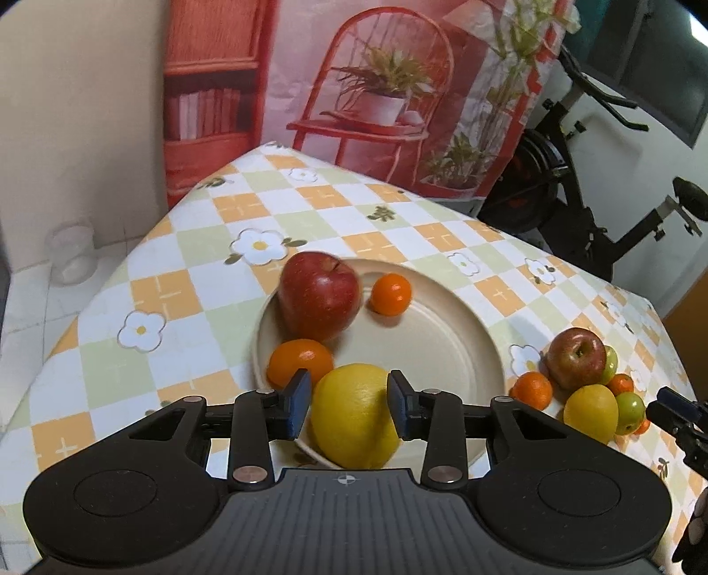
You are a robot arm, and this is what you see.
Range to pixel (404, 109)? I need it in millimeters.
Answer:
Somewhere near 799 mm.
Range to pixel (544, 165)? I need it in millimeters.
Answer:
Somewhere near 1116 mm.
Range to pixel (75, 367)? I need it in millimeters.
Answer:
Somewhere near 181 mm.
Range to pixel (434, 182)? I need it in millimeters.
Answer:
Somewhere near 1097 mm.
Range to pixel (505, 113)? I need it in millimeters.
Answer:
Somewhere near 978 mm.
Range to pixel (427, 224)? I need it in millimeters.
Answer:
Somewhere near 432 mm.
